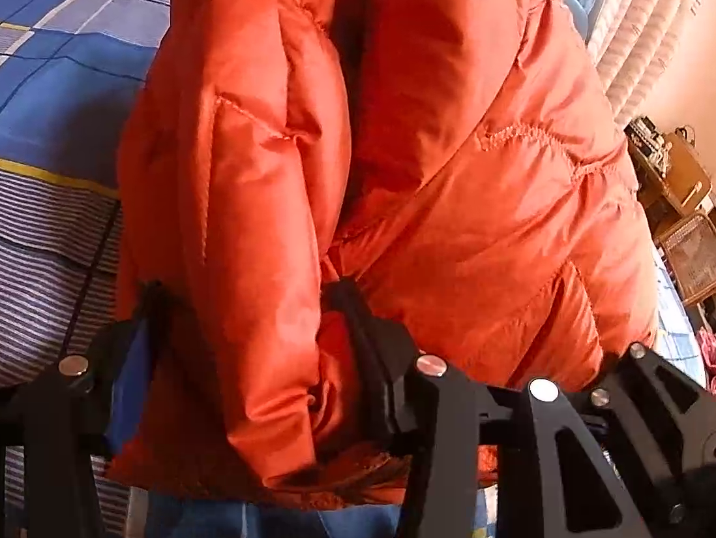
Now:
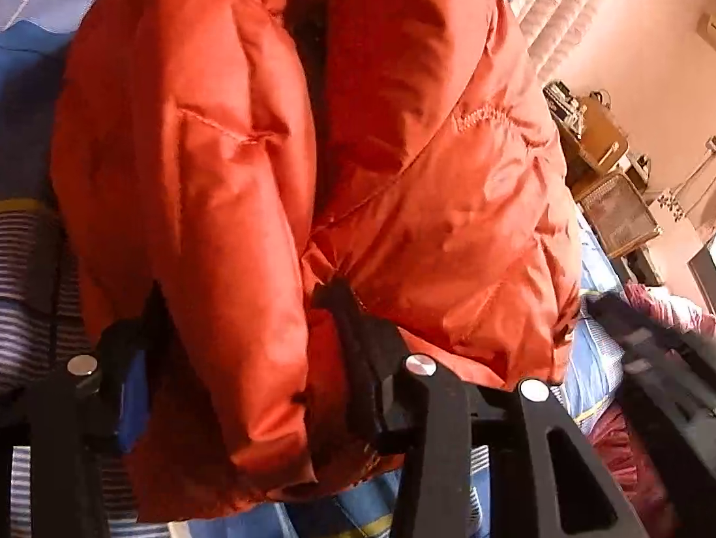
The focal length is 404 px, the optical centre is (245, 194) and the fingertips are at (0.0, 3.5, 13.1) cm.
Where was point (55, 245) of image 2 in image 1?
[106, 214]
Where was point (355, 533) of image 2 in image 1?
out of view
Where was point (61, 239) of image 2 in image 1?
[112, 209]
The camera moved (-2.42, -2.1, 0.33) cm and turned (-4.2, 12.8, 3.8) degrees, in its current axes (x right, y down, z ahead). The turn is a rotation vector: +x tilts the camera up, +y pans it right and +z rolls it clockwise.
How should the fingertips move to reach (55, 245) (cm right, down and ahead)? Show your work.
In image 1: (106, 214)
Lens distortion: too large to triangulate
Estimated depth ~ 16.5 cm
Right of the camera ~ -8.5 cm
Down from the camera ~ 2.3 cm
From the fingertips = (right, down, depth) - fingertips = (-8.5, 2.3, 16.5) - (0.0, 3.5, 13.1) = (-8.5, -1.2, 3.4) cm
Would the fingertips close on that exact spot? no
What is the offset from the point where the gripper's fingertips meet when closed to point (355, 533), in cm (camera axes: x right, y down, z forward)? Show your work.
In image 1: out of view, so can't triangulate
Estimated depth ~ 12.7 cm
Right of the camera ~ 4.9 cm
Down from the camera ~ 15.1 cm
From the fingertips = (right, down, depth) - fingertips = (4.9, 15.1, 12.7) - (0.0, 3.5, 13.1) = (4.9, 11.6, -0.4) cm
Would the fingertips close on that exact spot? no
